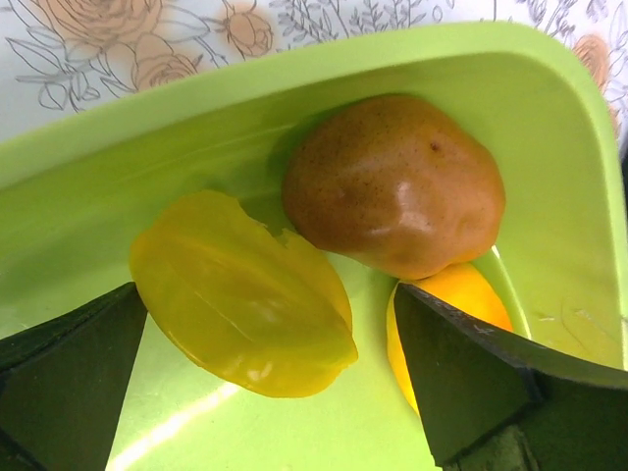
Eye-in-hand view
Quick one, camera's view: which side of the orange fruit at (458, 285) is farther from the gripper, right or left?

right

Pushing it toward the image centre, which direction does the orange fruit at (458, 285) go: left or right?

left

